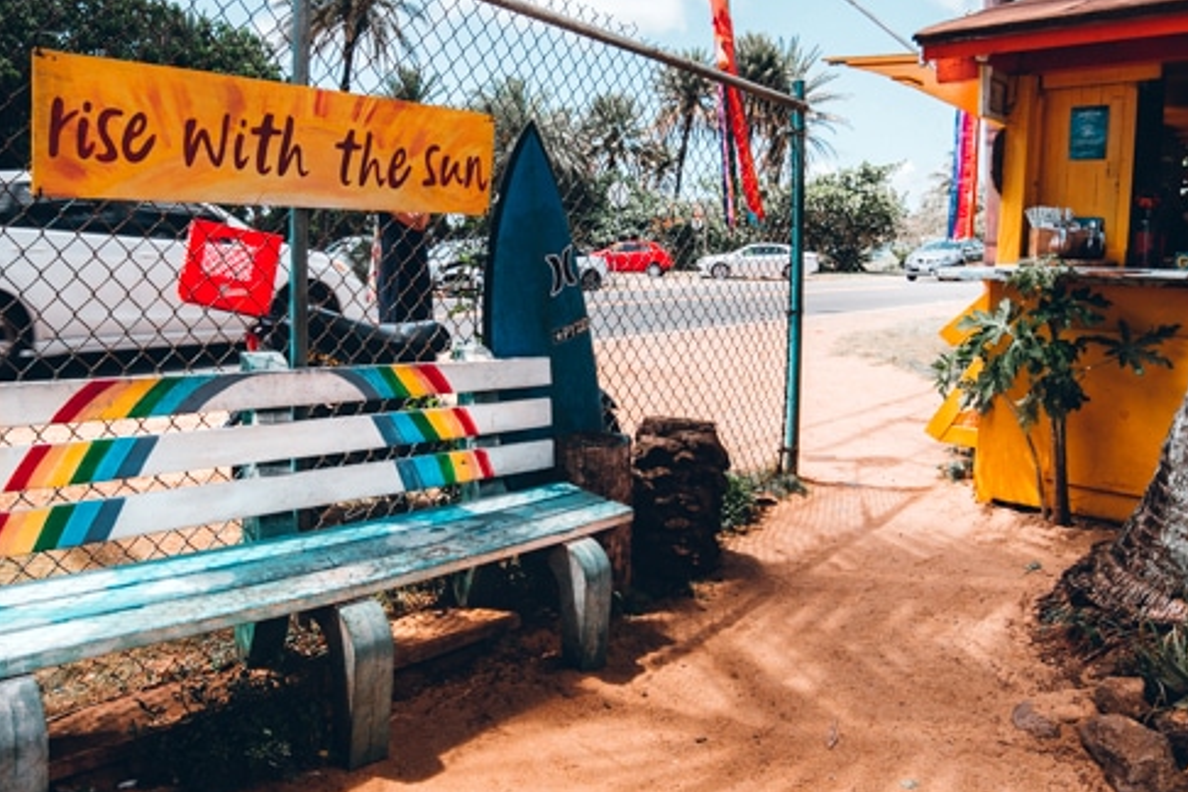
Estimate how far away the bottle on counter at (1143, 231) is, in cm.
479.3
